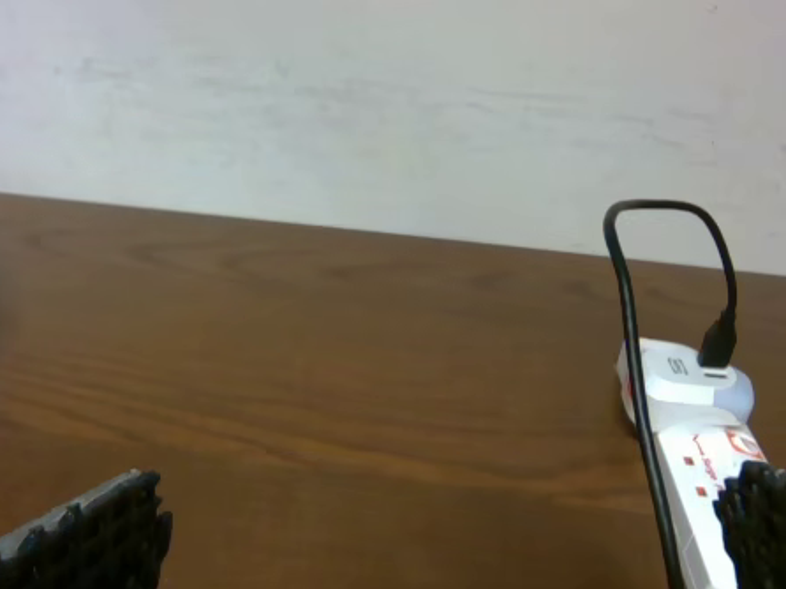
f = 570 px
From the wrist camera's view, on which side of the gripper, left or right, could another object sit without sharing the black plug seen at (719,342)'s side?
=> Left.
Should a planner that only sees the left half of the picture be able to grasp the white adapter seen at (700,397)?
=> No.
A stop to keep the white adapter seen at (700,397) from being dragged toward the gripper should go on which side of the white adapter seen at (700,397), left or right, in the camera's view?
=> Left.
